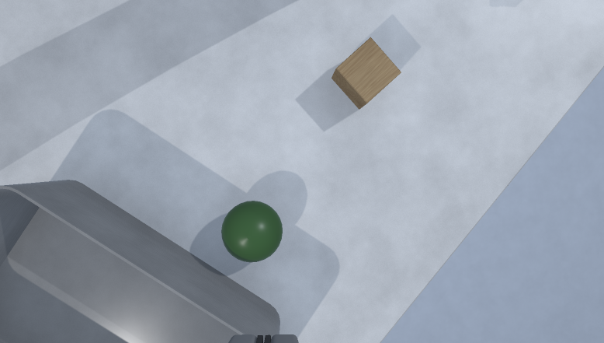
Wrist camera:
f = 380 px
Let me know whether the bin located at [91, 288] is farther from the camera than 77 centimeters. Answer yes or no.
no
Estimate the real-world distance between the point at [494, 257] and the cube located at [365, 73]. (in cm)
108.0 centimeters
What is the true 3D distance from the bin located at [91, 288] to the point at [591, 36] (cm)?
56.7 centimeters
